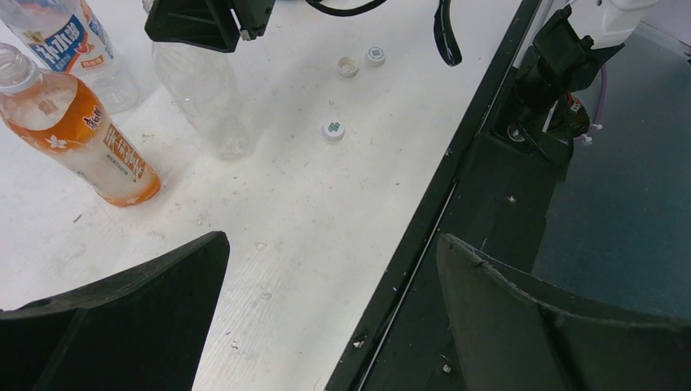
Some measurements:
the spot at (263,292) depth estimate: 0.41 m
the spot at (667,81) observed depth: 0.60 m
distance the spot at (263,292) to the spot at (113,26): 0.44 m
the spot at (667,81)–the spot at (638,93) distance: 0.07 m
